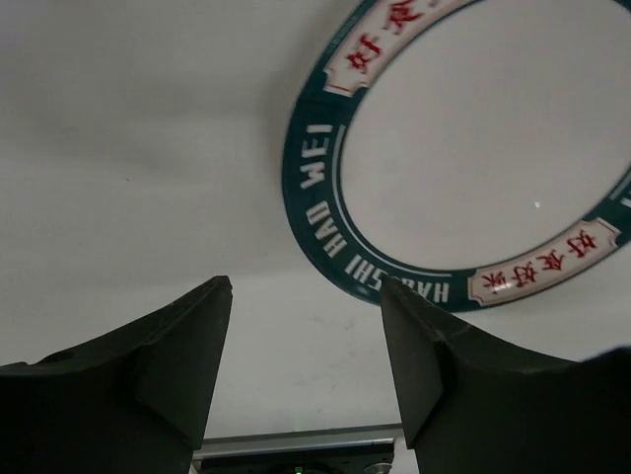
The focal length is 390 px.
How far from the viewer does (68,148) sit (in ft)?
0.503

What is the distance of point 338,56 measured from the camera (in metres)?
0.127

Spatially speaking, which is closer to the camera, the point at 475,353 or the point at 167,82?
the point at 475,353

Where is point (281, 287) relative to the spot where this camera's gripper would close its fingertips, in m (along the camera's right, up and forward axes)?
(-0.015, -0.009, 0.070)

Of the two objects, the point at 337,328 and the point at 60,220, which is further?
the point at 337,328

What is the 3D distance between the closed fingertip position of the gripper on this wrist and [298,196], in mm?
37

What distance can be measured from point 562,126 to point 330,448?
36.2 centimetres

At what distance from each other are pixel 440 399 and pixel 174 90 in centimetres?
13.3

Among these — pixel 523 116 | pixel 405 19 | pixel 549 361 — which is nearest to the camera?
pixel 549 361

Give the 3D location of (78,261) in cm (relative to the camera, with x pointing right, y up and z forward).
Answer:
(-12.2, -0.9, 19.5)

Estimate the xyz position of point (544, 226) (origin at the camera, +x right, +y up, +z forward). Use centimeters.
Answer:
(11.7, 0.8, 19.8)

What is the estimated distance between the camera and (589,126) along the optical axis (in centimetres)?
16.2

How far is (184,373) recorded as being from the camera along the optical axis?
0.330 feet

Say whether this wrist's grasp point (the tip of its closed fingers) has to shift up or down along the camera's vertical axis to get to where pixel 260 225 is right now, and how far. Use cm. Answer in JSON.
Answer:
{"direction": "up", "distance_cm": 2.4}

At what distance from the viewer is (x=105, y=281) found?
206 mm

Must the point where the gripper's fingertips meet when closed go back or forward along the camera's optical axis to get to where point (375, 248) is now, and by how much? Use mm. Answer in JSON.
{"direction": "forward", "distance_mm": 48}

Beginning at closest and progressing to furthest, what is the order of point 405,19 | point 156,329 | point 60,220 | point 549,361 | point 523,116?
point 549,361 < point 156,329 < point 405,19 < point 523,116 < point 60,220

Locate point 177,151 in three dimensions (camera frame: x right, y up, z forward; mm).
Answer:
(-58, 37, 158)

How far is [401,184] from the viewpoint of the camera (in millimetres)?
175

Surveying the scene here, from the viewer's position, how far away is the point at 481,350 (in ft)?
0.250

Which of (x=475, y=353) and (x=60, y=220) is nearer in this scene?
(x=475, y=353)

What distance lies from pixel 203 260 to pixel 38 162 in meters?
0.082

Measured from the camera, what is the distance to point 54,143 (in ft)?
0.498

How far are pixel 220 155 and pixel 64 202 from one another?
0.076 metres

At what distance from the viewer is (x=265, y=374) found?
0.930ft

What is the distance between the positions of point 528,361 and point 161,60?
0.141 m

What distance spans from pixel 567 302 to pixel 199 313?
0.780 feet
